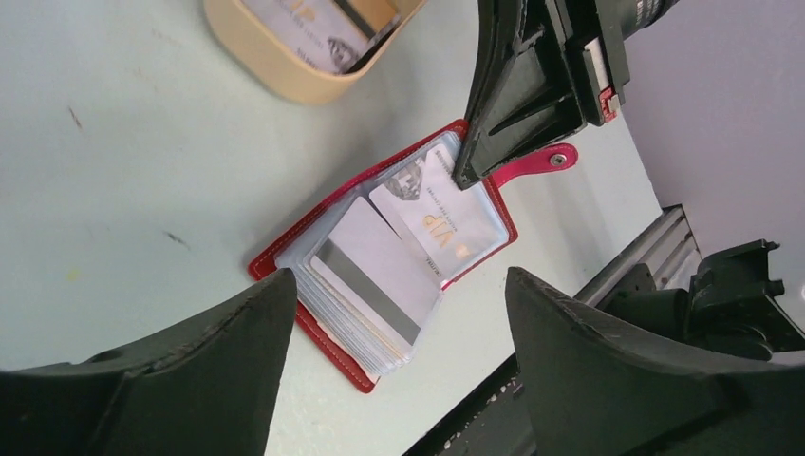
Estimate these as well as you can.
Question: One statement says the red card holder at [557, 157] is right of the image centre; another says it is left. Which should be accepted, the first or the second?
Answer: The first

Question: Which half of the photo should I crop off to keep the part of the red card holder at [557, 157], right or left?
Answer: Left

